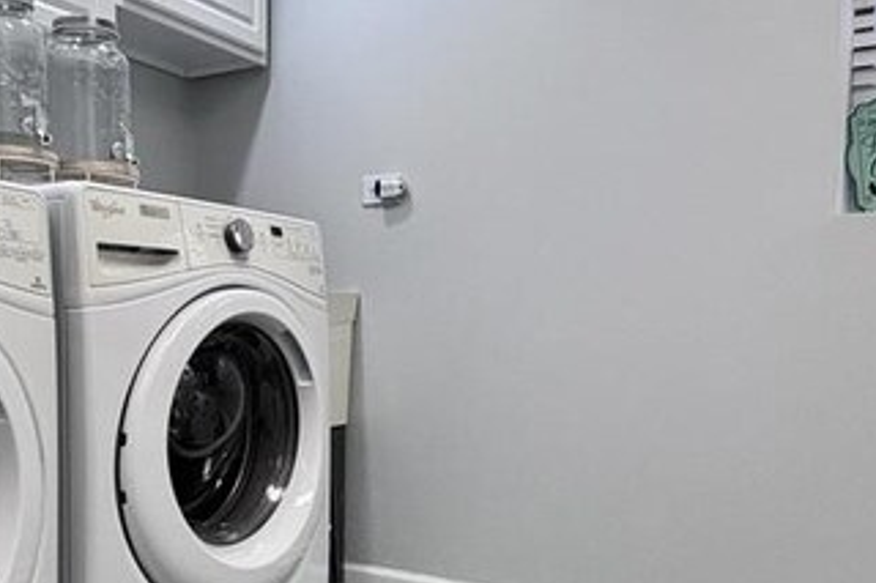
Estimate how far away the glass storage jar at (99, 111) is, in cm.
211.5
